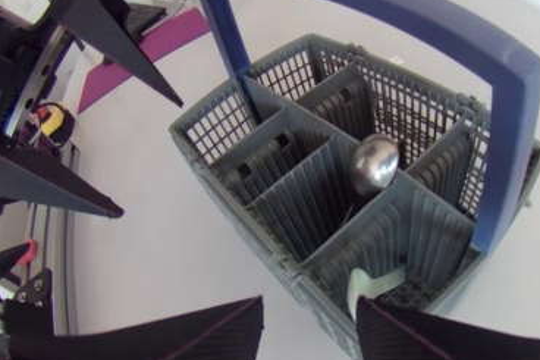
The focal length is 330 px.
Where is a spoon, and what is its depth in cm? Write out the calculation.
Position in the image: (374, 160)
Opposite edges: (349, 178), (390, 184)
Size in pixels = sqrt((390 - 349)**2 + (184 - 178)**2) = 41 px
True size ~ 2.3 cm
Depth = focal length * true size / size in pixels = 330 * 2.3 / 41 = 18.5 cm
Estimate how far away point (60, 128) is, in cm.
50.4
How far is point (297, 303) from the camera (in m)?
0.269
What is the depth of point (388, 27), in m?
0.465
